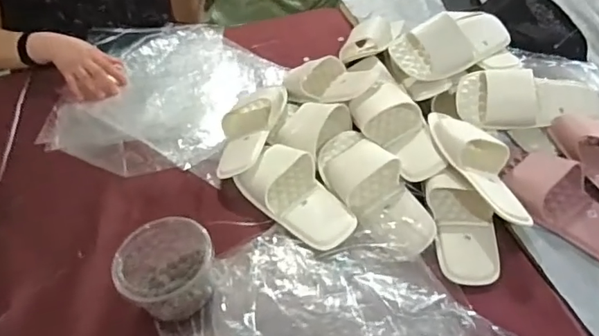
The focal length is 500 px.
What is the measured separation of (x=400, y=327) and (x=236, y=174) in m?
0.320

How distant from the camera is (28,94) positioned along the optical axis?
0.964m

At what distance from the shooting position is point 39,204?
0.781 meters

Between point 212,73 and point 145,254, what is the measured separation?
460 millimetres

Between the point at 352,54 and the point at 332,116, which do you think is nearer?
the point at 332,116

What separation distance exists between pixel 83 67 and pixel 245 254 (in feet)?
1.695

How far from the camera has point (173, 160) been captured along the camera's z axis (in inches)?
32.48

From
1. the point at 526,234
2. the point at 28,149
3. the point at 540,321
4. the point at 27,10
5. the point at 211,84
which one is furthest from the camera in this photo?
the point at 27,10

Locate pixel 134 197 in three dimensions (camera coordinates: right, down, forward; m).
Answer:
(-0.246, 0.043, 0.783)

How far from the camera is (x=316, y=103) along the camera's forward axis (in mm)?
824

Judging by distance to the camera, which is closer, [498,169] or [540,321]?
[540,321]

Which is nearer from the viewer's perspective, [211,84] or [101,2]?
[211,84]

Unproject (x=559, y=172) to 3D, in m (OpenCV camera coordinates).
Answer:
(0.353, 0.006, 0.655)

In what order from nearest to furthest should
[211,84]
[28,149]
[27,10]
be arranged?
[28,149] → [211,84] → [27,10]

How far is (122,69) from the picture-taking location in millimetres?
994

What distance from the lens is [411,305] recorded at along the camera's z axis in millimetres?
594

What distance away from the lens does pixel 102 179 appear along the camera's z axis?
81.3 centimetres

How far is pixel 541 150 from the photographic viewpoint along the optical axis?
2.371ft

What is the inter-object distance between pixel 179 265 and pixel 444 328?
0.330 metres

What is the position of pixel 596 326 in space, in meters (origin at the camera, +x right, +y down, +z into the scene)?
(0.352, 0.188, 0.577)

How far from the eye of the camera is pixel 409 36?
828 mm

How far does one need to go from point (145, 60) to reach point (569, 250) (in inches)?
32.53

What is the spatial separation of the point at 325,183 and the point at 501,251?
0.865ft
